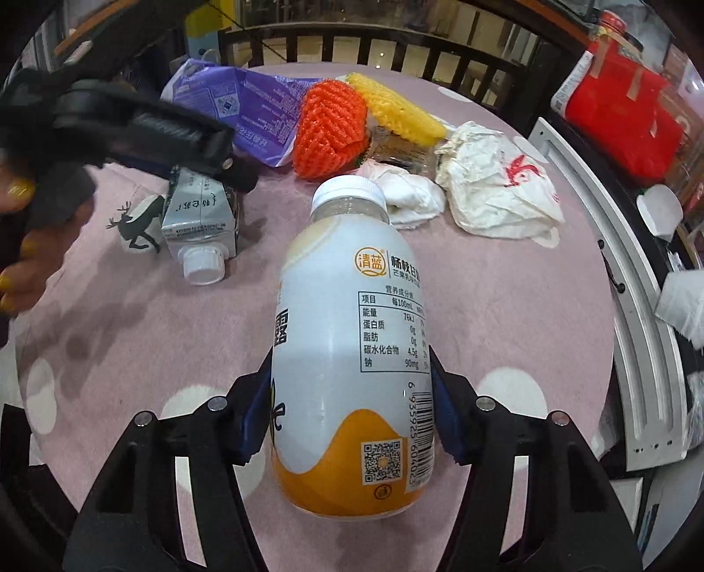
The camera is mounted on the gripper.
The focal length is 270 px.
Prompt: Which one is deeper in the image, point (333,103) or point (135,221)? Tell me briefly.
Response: Given point (135,221) and point (333,103), the farther one from the lens is point (135,221).

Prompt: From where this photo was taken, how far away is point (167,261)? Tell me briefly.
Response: Point (167,261) lies at roughly 16.8 centimeters from the camera.

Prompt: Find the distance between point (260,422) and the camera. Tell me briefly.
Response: Measured from the camera, point (260,422) is 7.7 centimeters away.

